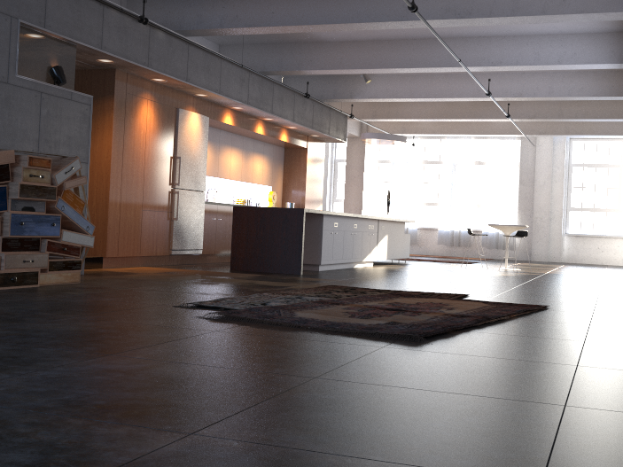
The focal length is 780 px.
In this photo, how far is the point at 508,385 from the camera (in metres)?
3.56

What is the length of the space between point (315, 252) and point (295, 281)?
8.43 feet

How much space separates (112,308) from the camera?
6.05m

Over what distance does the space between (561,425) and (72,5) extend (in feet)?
26.2

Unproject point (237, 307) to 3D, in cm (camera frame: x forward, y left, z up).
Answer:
(634, 58, -59)

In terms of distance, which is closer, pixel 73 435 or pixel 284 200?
pixel 73 435

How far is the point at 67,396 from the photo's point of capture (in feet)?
9.96

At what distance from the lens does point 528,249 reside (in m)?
23.5

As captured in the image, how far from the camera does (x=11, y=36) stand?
8285mm

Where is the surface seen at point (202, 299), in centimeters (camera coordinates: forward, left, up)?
(711, 97, -59)

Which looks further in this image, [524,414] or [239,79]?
[239,79]

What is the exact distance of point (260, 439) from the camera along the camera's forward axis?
2.52m

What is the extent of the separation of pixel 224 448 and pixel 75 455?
43 cm

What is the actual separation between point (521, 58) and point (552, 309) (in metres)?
6.24

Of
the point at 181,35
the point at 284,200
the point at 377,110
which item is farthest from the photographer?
the point at 377,110

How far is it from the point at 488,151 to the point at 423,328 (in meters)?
19.6

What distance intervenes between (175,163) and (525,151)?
1427 centimetres

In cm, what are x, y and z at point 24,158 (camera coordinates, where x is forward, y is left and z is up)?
(749, 268, 71)

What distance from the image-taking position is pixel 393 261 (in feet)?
58.5

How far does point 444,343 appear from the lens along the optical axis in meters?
4.88

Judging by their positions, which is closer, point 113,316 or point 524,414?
point 524,414

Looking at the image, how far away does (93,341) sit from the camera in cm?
440

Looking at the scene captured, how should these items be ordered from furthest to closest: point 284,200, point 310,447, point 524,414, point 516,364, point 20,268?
point 284,200
point 20,268
point 516,364
point 524,414
point 310,447
